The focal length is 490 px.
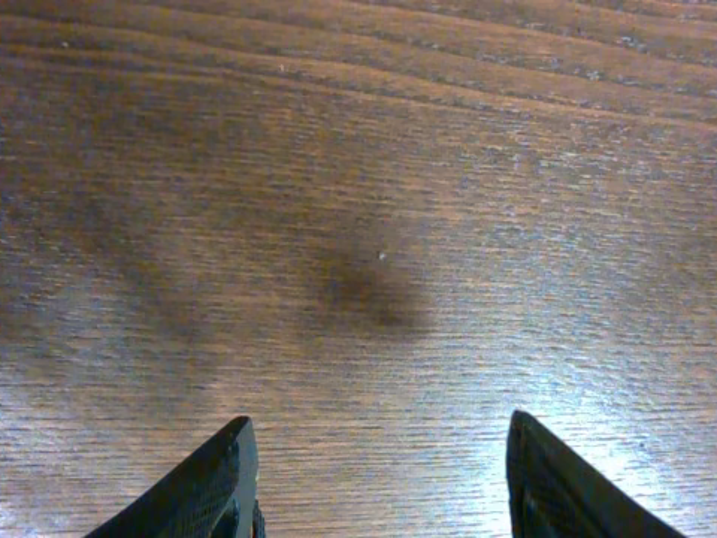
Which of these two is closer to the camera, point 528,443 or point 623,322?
point 528,443

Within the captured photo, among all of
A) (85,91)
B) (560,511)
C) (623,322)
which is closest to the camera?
(560,511)

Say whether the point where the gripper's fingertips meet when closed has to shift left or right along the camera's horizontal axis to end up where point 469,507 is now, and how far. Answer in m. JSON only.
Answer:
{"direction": "right", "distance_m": 0.025}

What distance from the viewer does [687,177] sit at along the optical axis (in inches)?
4.33

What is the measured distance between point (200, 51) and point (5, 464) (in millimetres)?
100

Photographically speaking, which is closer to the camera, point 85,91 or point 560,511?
point 560,511

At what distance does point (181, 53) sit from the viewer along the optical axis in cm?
9.6

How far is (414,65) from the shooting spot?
0.10 metres

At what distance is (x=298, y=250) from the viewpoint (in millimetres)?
106

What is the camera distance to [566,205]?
109mm

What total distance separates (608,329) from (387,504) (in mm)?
71

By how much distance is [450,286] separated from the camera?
11.1cm

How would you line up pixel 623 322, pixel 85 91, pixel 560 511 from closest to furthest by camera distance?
pixel 560 511 < pixel 85 91 < pixel 623 322

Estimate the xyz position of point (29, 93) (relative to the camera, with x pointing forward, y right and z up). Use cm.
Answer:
(9.6, -6.3, 3.4)

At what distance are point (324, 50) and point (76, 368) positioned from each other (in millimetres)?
86

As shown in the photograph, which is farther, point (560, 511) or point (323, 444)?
point (323, 444)

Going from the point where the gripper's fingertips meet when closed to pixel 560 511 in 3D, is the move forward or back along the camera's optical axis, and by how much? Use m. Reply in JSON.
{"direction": "back", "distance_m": 0.025}

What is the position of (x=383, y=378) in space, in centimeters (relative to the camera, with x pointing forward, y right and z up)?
(11.5, 0.6, -2.6)

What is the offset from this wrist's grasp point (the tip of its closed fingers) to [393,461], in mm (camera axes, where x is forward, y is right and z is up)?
(25, 4, -14)

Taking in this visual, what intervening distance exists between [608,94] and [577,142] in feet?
0.04

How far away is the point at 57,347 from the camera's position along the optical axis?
107mm

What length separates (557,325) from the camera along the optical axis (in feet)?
0.38

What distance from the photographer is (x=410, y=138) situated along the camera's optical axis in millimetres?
103

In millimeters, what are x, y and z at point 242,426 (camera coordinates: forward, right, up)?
(91, -21, -29)

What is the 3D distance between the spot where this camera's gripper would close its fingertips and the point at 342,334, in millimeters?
26

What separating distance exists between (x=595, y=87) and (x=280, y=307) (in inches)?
3.35

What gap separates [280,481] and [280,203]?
6.7cm
